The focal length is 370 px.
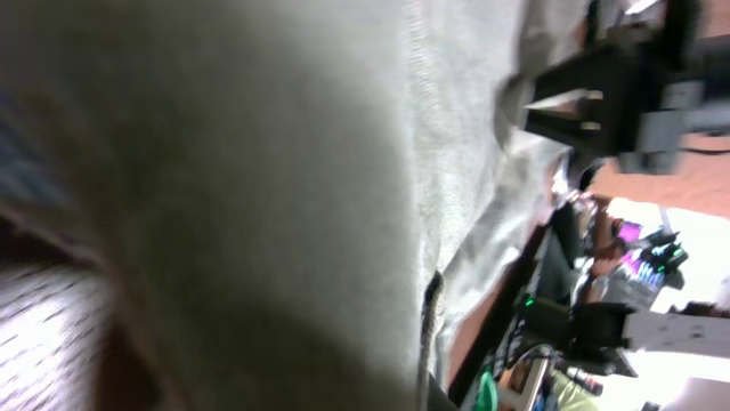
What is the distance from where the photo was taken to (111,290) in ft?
0.320

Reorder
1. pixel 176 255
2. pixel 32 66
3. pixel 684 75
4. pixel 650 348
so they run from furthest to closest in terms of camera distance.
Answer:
pixel 650 348 > pixel 684 75 > pixel 176 255 > pixel 32 66

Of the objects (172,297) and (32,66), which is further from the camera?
(172,297)

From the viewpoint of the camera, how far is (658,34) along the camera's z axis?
219 millimetres

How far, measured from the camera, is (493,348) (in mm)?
446

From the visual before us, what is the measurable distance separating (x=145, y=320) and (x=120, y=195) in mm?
35

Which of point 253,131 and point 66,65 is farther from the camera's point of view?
point 253,131

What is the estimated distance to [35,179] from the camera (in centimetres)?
8.4

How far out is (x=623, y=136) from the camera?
0.226 metres

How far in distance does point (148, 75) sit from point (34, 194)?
0.124ft

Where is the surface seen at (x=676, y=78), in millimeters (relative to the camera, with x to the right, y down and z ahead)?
(173, -71, 205)

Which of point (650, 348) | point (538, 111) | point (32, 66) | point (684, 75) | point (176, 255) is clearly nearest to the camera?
point (32, 66)

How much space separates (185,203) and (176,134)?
1.9 cm

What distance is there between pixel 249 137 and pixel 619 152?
22.6 cm

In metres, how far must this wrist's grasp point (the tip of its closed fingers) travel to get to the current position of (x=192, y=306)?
0.050

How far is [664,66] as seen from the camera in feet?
0.684

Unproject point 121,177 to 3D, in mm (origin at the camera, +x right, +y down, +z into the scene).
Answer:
(-62, -7, 92)

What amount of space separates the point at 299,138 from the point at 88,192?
0.058 meters

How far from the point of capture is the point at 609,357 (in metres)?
0.446

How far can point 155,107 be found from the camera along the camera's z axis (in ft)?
0.308

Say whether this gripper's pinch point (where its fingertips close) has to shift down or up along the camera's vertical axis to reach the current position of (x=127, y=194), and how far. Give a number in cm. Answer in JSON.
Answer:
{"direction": "up", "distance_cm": 3.7}

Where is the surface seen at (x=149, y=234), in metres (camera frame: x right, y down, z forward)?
(-0.058, 0.008, 0.097)

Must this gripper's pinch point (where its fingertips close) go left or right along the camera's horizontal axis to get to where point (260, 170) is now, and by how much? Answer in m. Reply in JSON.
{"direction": "left", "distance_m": 0.031}

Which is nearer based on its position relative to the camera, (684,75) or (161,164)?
(161,164)

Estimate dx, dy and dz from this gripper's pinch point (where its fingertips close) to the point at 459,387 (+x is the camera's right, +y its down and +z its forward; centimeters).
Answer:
(10.3, 16.8, 31.5)

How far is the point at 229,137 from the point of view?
0.106 meters

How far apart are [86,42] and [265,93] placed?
44 millimetres
